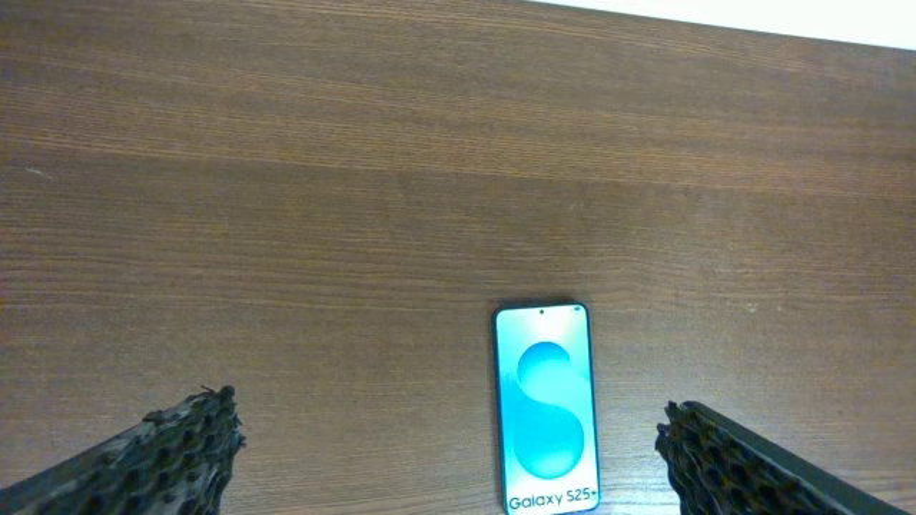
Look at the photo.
Prompt: What side-to-side motion aligns the claw with the phone at <548, 434>?
Response: right: 6.8 cm

Prompt: The phone at <548, 434>: how far above or below the gripper axis, as the wrist camera sees it?
Response: down: 20.0 cm

Prompt: Ignoring left-right and up-down, how far ahead of the fingers along the approach axis is the phone at <548, 434>?
Response: roughly 18.4 cm

